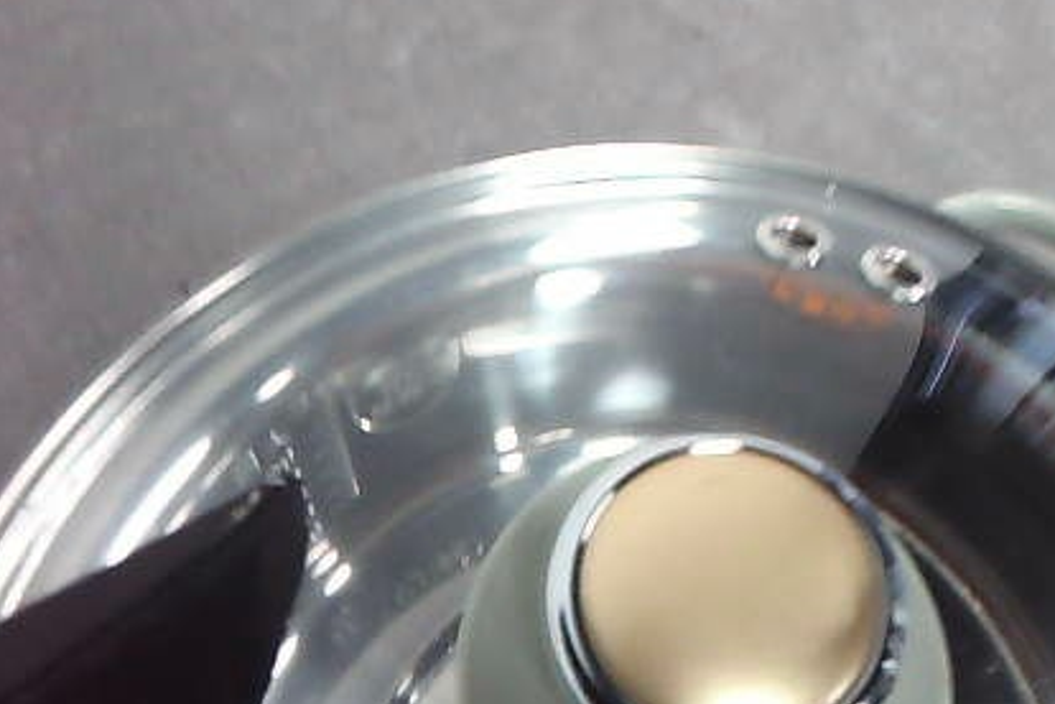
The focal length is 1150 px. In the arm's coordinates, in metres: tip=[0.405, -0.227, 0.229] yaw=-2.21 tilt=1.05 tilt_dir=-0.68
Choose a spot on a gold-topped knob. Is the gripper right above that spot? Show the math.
Gold-topped knob: at (732, 613)
Where the gripper would land: (686, 578)
Error right in the image ≈ 0.006 m
Error up in the image ≈ -0.004 m
Image right, in the arm's axes = (cos(yaw), sin(yaw)) = (cos(-2.21), sin(-2.21)) = (-0.597, -0.803)
Image up, in the arm's axes = (-sin(yaw), cos(yaw)) = (0.803, -0.597)
Move = error right × image right + error up × image up = 0.006 × (-0.597, -0.803) + (-0.004) × (0.803, -0.597) = (-0.007, -0.002) m
Target = tip + move = (0.405, -0.227) + (-0.007, -0.002) = (0.398, -0.229) m
Length of the move = √((-0.007)² + (-0.002)²) = 0.007 m
Lined up (within 0.02 m)? 0.007 < 0.02, so yes
